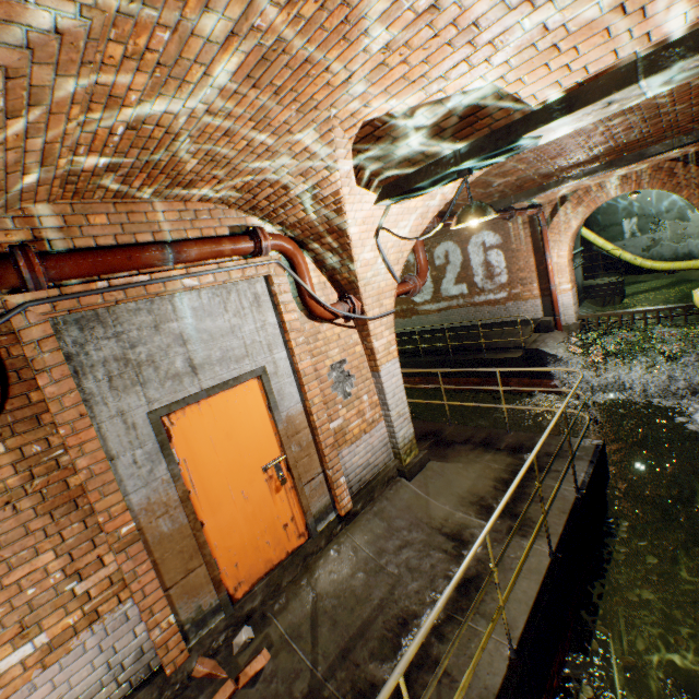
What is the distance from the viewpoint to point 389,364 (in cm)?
530

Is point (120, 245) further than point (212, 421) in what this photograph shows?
No

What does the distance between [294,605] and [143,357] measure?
304 cm

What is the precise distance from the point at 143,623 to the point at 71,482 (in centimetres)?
144

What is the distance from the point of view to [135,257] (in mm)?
3016

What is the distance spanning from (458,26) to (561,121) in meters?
1.29

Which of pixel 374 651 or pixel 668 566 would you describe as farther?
pixel 668 566

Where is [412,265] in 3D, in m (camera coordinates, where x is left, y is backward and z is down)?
(-2.73, -15.20, -3.63)

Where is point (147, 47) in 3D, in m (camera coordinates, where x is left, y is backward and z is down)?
(0.90, -1.57, -1.35)

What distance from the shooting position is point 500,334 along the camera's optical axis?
1302 centimetres

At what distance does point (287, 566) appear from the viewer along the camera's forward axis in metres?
4.02

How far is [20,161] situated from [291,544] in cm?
415

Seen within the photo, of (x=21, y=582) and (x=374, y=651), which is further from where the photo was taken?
(x=374, y=651)

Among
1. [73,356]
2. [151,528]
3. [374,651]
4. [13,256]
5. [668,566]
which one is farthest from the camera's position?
[668,566]

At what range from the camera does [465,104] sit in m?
2.52

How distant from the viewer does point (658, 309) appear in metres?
10.3

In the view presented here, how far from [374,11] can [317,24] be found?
0.92 ft

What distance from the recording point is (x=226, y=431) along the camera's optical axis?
143 inches

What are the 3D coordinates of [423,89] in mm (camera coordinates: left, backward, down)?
(-488, -2314, -1725)

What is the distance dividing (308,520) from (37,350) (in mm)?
3202

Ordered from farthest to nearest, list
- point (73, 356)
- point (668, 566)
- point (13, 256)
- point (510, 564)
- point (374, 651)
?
point (668, 566) > point (510, 564) > point (374, 651) > point (73, 356) > point (13, 256)

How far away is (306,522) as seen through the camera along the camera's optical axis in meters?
4.27

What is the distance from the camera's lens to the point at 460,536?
14.6ft
